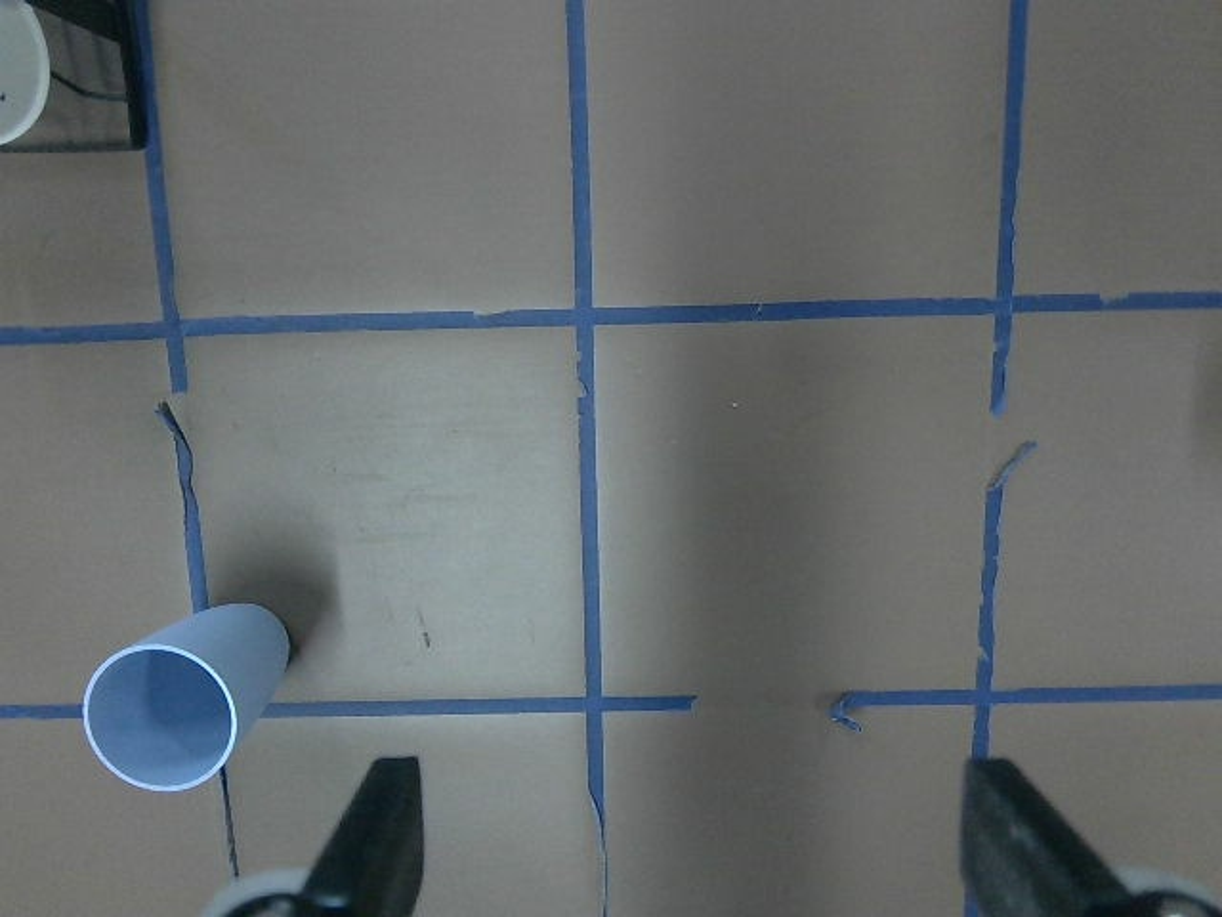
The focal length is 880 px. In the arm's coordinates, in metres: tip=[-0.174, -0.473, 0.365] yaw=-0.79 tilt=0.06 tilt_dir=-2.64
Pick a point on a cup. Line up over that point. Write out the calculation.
Cup: at (176, 698)
Where the gripper would land: (647, 455)
Gap right in the picture ≈ -0.272 m
Gap up in the picture ≈ -0.134 m
Picture right, in the arm's axes = (cos(yaw), sin(yaw)) = (cos(-0.79), sin(-0.79)) = (0.704, -0.710)
Picture up, in the arm's axes = (-sin(yaw), cos(yaw)) = (0.710, 0.704)
Move = gap right · picture right + gap up · picture up = -0.272 · (0.704, -0.710) + (-0.134) · (0.710, 0.704) = (-0.287, 0.099) m
Goal = tip + move = (-0.174, -0.473) + (-0.287, 0.099) = (-0.461, -0.374) m
Length of the move = √((-0.287)² + 0.099²) = 0.304 m
Lined up before moving (within 0.02 m)? 0.304 ≥ 0.02, so no
